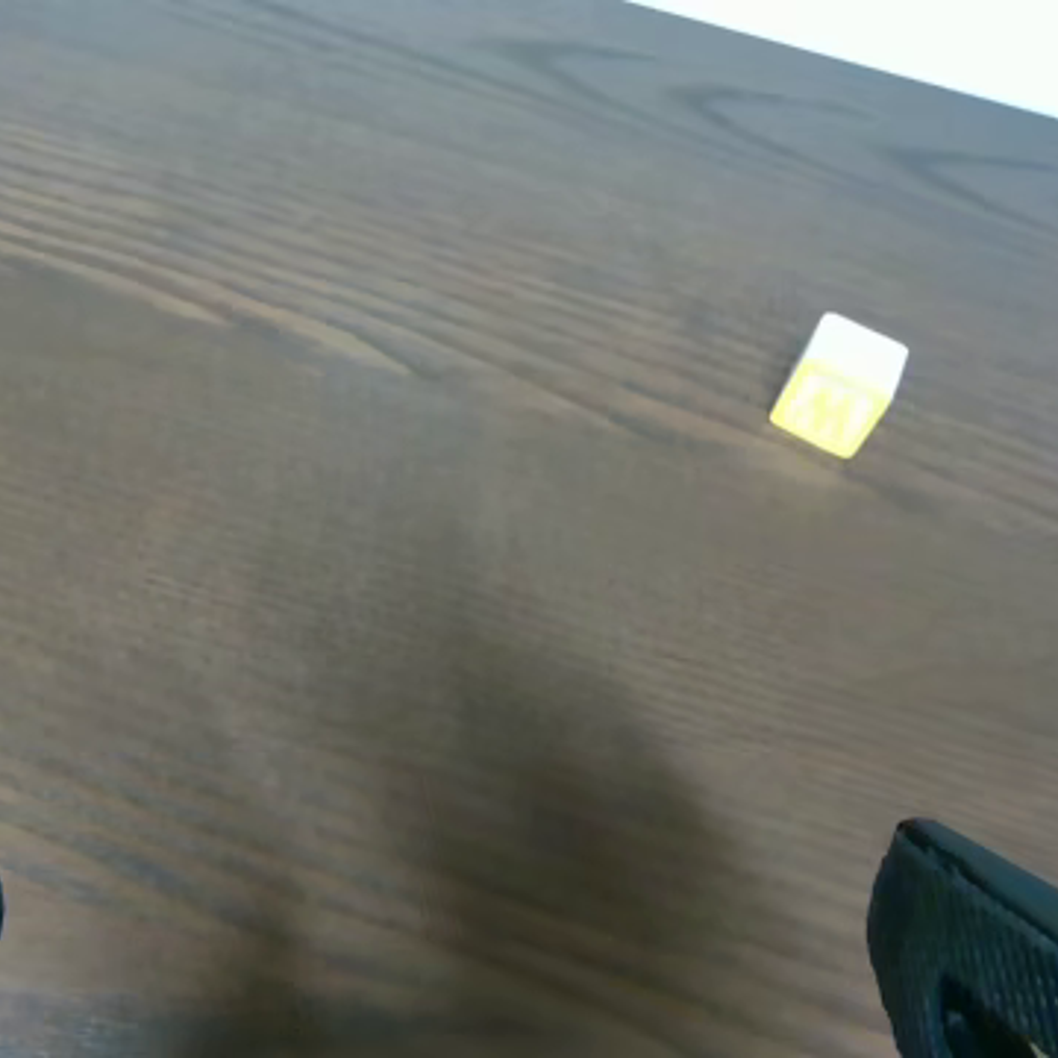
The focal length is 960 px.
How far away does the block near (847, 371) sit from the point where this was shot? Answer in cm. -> 30.3
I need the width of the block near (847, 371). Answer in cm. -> 3.0
